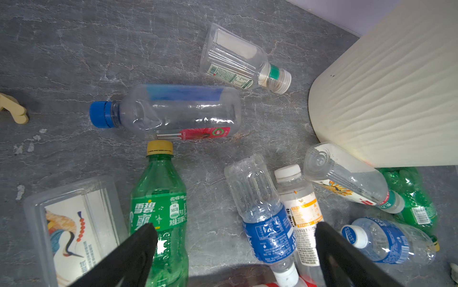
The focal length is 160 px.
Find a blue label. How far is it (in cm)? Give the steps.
Location: (271, 234)
Edge pixels: (251, 245), (293, 228)
Size in the image = √((293 - 251)² + (245 - 228)²) = 45 px
Real size ≈ 5.8 cm
Distance from the camera = focal length × real size / size in the image = 160 × 5.8 / 45 = 20.6 cm
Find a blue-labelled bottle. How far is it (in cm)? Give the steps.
Location: (161, 112)
Edge pixels: (89, 112), (241, 112)
Size in the image = 241 - 89 = 152 px
Real size ≈ 17.9 cm
Distance from the camera = focal length × real size / size in the image = 160 × 17.9 / 152 = 18.8 cm
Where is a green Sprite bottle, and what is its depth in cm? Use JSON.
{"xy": [158, 201], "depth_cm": 16.9}
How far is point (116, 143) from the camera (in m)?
0.22
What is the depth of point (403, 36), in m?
0.19
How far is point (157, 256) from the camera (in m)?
0.16
